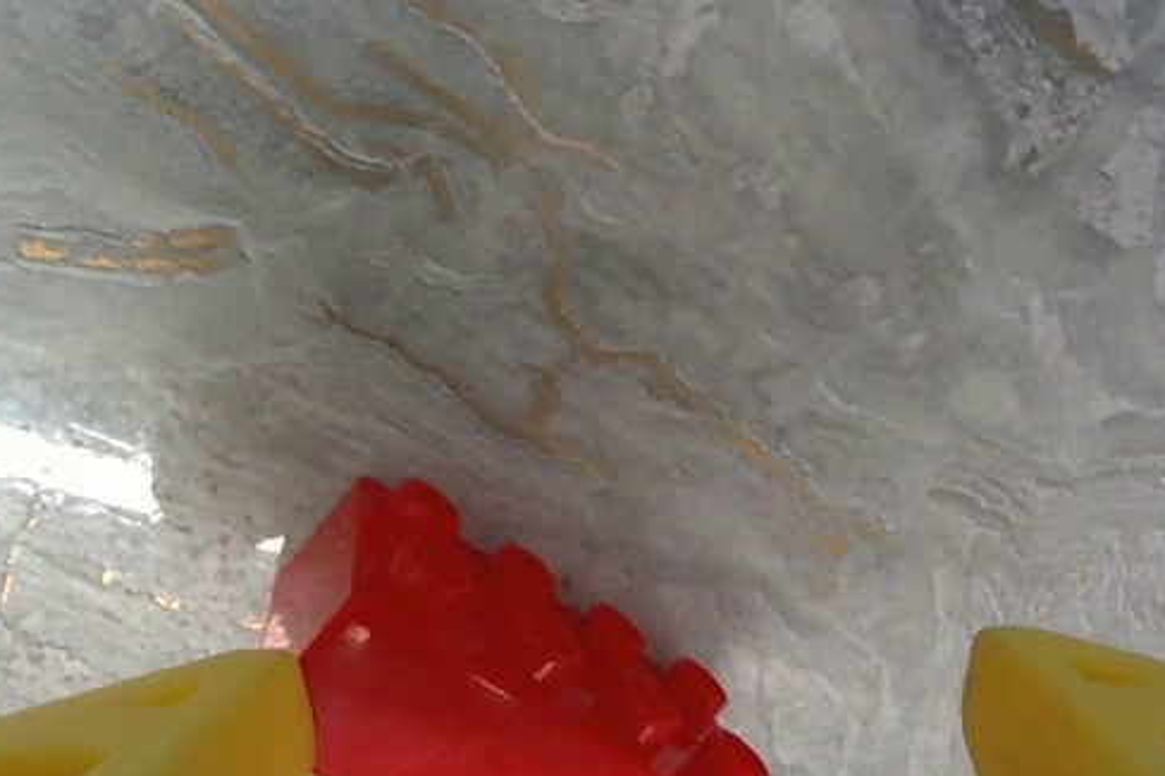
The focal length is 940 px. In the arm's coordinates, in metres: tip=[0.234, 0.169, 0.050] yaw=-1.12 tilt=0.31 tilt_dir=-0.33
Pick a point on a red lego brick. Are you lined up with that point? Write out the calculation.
Red lego brick: at (500, 707)
Where the gripper would land: (568, 523)
Gap right in the picture ≈ -0.013 m
Gap up in the picture ≈ -0.006 m
Picture right, in the arm's axes = (cos(yaw), sin(yaw)) = (cos(-1.12), sin(-1.12)) = (0.436, -0.900)
Picture up, in the arm's axes = (-sin(yaw), cos(yaw)) = (0.900, 0.436)
Move = gap right * picture right + gap up * picture up = -0.013 * (0.436, -0.900) + (-0.006) * (0.900, 0.436) = (-0.011, 0.009) m
New position = tip + move = (0.234, 0.169) + (-0.011, 0.009) = (0.223, 0.178) m
Length of the move = sqrt((-0.011)^2 + 0.009^2) = 0.014 m
Lined up (within 0.02 m)? 0.014 < 0.02, so yes
